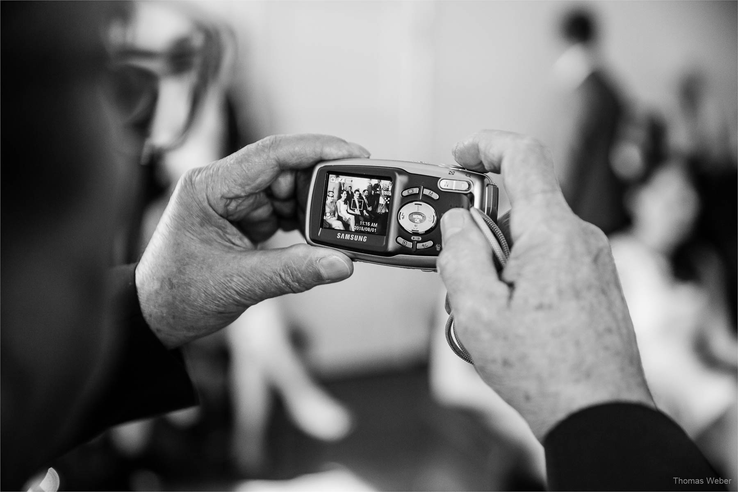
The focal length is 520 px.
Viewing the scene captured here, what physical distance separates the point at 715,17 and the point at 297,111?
3.27 m

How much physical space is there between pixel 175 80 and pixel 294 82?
1034 mm

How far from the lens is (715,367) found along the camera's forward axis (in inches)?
76.9

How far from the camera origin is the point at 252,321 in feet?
7.78

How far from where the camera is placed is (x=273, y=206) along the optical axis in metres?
1.08

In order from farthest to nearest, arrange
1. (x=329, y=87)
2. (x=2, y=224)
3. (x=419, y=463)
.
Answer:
(x=329, y=87), (x=419, y=463), (x=2, y=224)

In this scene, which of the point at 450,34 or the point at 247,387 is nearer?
the point at 247,387

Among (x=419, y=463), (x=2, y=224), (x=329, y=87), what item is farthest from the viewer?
(x=329, y=87)

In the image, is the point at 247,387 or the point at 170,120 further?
the point at 247,387

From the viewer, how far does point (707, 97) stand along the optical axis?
3447 mm

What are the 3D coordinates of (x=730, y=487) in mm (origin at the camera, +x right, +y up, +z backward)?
(994, -665, -1426)

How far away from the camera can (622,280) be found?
6.73ft

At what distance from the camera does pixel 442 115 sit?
3100 mm

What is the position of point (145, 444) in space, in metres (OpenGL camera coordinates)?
(-0.90, -0.80, -2.08)

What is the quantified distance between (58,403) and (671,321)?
2.11 metres

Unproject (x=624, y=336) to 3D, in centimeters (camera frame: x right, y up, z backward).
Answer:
(32, -11, -65)

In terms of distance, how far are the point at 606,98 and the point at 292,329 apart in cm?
203

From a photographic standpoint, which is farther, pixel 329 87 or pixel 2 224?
pixel 329 87

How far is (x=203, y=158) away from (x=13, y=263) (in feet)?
5.56

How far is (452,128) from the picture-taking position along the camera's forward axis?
314 cm

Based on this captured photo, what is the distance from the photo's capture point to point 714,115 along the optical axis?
3.19 metres

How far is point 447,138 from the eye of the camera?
3.13 m

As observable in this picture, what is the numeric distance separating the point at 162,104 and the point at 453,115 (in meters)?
1.89
